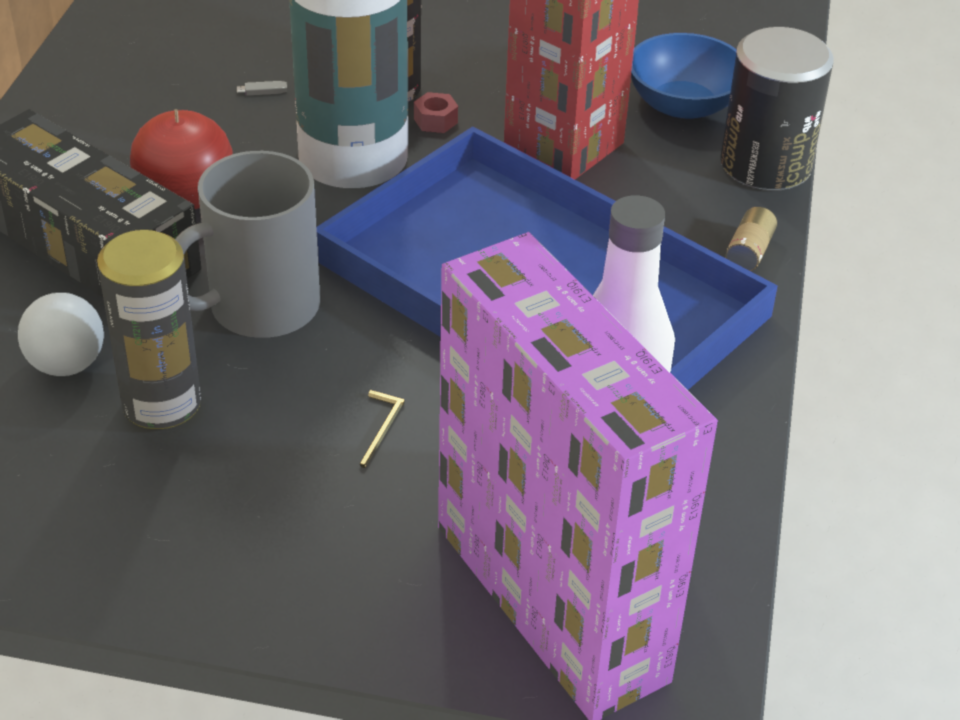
Checking the nut at 436,112 against the mug at 258,251, the farther from the camera turns out to be the nut.
Checking the box at 568,471 against the spot at pixel 459,171, the farther from the camera turns out to be the spot at pixel 459,171.
Checking the battery at 751,238 against the spot at pixel 836,77, the farther from the camera turns out to be the spot at pixel 836,77.
Checking the spot at pixel 741,616 against the spot at pixel 328,183, the farther from the camera turns out to be the spot at pixel 328,183.
Checking the spot at pixel 394,121 against the spot at pixel 425,432, the farther from the camera turns out to be the spot at pixel 394,121.
In camera coordinates, the spot at pixel 788,406 has a depth of 1.14 meters.
The mug at 258,251 lies at a distance from the box at 568,471 of about 0.36 meters.
